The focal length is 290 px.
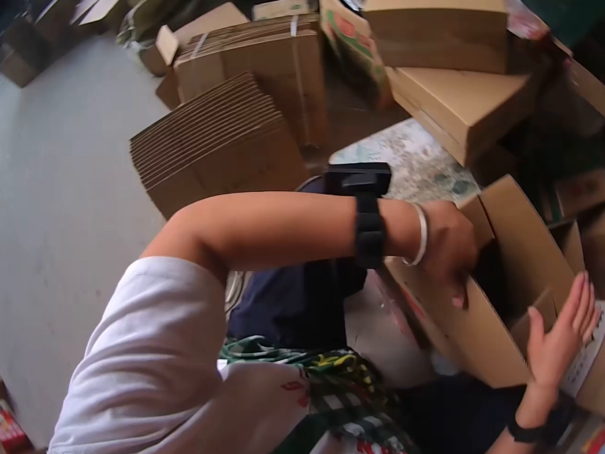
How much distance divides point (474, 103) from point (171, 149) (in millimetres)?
705

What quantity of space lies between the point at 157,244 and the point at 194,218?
0.042 m

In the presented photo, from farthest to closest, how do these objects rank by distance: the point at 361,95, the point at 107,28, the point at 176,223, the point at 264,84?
the point at 107,28, the point at 361,95, the point at 264,84, the point at 176,223

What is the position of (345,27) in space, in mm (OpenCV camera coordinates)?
(111, -531, 623)

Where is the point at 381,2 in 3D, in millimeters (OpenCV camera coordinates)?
(137, -398, 379)

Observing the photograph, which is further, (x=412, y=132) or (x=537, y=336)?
(x=412, y=132)

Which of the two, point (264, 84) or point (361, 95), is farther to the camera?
point (361, 95)

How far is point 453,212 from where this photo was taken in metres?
0.271

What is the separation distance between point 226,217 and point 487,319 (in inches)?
11.68

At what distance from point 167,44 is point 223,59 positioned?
309 mm

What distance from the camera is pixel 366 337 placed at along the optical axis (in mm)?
783

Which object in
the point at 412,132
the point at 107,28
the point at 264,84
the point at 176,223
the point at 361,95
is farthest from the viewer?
the point at 107,28

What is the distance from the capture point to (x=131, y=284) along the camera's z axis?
18.7cm

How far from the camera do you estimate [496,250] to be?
364 mm

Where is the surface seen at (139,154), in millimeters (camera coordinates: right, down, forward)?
(-449, -191, 676)

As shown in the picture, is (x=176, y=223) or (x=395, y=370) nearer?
(x=176, y=223)

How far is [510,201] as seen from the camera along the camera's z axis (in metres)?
0.284

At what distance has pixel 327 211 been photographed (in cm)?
24.4

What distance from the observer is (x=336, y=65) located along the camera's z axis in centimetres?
80.9

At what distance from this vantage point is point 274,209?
0.246m

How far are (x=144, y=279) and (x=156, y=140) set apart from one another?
2.047 feet

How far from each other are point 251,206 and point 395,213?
0.127m

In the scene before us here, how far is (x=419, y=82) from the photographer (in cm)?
47.4
